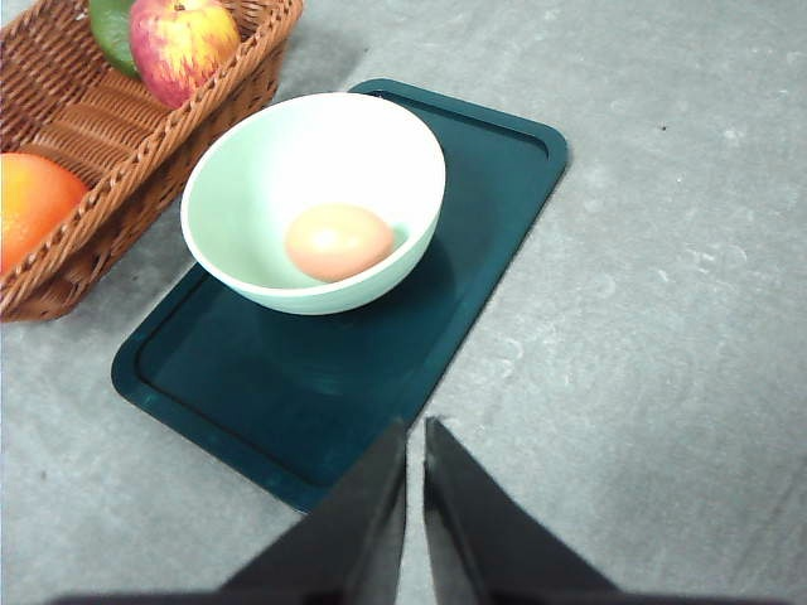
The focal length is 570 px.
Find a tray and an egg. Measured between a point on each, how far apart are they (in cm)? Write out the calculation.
Tray: at (281, 393), depth ≈ 29.2 cm
Egg: at (334, 240), depth ≈ 28.7 cm
Offset across the image ≈ 8.3 cm
Depth offset = 29.2 - 28.7 = 0.5 cm
Straight-line distance = √(offset across the image² + depth offset²) = √(8.3² + 0.5²) = 8.3 cm
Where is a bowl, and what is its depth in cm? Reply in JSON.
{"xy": [346, 148], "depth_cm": 33.3}
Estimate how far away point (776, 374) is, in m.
0.272
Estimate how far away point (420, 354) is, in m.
0.295
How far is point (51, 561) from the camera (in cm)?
26.5
